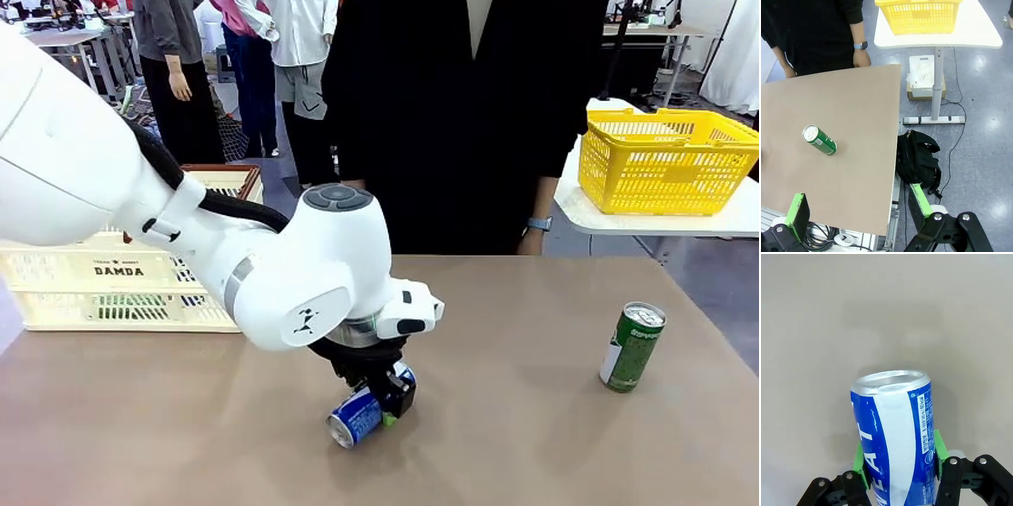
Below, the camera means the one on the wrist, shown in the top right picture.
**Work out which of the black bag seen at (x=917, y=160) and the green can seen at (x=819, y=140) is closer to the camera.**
Looks like the green can.

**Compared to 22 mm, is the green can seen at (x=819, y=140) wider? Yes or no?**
Yes.

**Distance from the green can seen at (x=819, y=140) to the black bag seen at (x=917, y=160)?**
About 694 mm.

